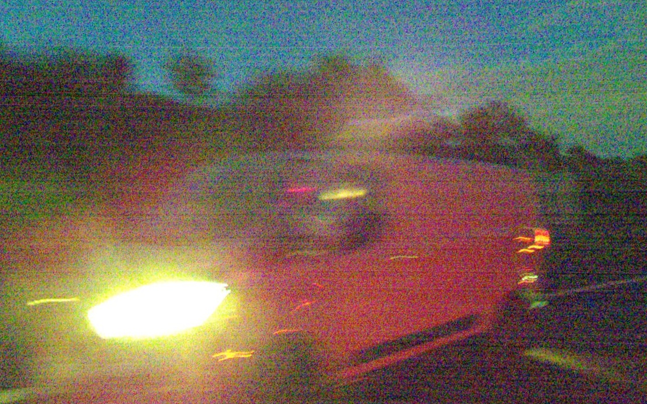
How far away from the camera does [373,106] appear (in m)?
25.7

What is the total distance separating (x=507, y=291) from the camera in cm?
542

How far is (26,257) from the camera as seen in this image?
37.8 feet

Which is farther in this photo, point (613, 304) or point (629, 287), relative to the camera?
point (629, 287)

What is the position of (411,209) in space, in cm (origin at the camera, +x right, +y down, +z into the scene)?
(70, 6, 473)

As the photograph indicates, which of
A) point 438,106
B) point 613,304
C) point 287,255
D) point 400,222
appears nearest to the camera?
point 287,255

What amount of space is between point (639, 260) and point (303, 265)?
811 inches

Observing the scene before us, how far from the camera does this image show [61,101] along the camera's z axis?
669 inches

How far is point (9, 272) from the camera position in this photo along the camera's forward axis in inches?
418

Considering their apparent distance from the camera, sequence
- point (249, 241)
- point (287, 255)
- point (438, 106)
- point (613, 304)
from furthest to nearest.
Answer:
point (438, 106) > point (613, 304) > point (249, 241) > point (287, 255)

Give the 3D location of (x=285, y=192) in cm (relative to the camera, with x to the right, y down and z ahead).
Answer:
(-40, -9, 588)

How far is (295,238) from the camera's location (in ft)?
12.7

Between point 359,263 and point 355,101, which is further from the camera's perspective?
point 355,101

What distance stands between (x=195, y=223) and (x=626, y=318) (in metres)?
7.03

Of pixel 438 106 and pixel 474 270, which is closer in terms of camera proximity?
pixel 474 270

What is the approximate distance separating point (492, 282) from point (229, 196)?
2.43 m

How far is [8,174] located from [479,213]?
13.6 m

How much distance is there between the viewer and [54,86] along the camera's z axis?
16.9m

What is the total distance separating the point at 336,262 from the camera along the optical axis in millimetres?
3897

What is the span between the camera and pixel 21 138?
15.6 metres

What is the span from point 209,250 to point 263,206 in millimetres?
682

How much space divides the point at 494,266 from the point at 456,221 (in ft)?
2.17

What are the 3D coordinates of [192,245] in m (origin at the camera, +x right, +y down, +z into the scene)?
(-0.99, 0.32, 4.28)
